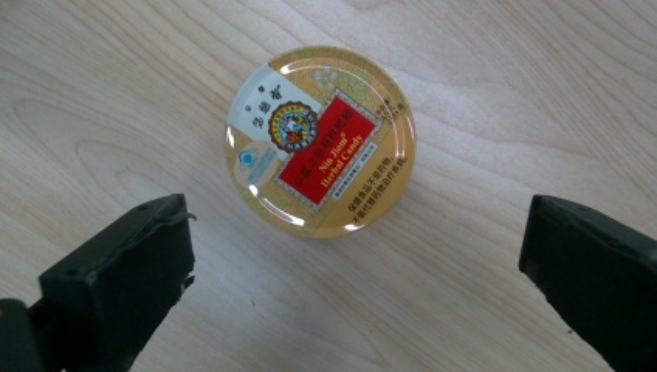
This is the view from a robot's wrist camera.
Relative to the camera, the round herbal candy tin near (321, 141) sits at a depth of 4.8in.
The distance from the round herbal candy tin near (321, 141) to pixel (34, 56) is 5.0in.
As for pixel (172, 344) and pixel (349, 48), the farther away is pixel (172, 344).
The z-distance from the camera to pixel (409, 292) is 6.2in.
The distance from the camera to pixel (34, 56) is 5.5in.
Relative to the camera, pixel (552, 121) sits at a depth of 5.7in.
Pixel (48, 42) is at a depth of 5.4in.
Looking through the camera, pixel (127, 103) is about 5.6in away.
